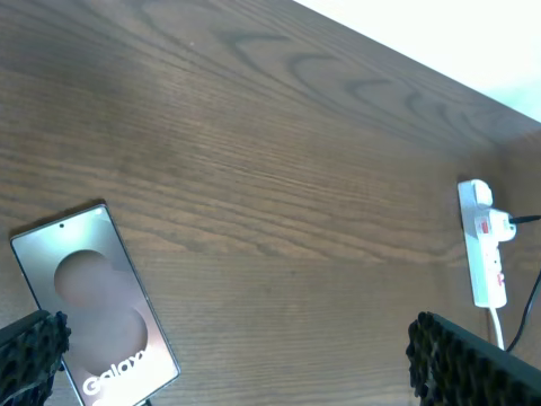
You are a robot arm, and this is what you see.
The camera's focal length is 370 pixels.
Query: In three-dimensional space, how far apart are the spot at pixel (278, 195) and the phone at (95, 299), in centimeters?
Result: About 22.3cm, straight-line.
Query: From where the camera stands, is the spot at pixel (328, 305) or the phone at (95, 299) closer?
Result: the phone at (95, 299)
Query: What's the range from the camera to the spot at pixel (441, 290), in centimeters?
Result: The depth is 57.0cm.
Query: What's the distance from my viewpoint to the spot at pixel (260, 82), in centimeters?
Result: I'd estimate 44.4cm.
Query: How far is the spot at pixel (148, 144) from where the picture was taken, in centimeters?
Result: 34.3cm.
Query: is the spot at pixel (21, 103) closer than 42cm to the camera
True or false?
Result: True
